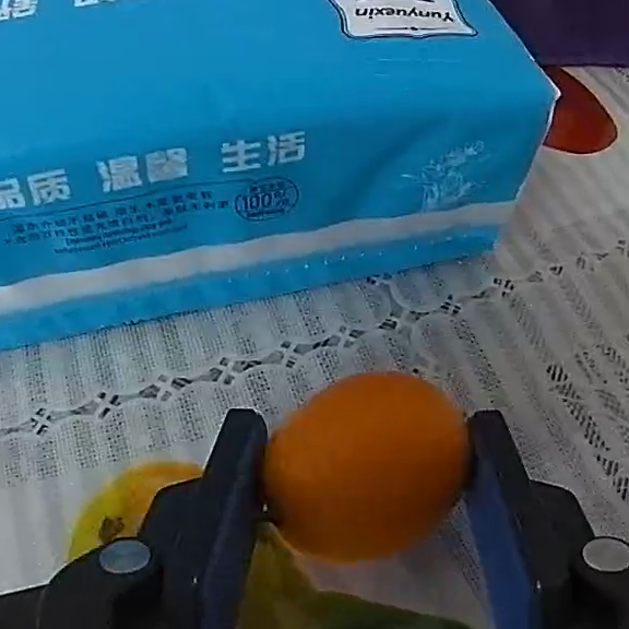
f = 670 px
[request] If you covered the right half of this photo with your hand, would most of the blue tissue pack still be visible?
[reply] Yes.
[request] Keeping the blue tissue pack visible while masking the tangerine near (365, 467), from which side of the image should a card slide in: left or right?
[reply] Right.
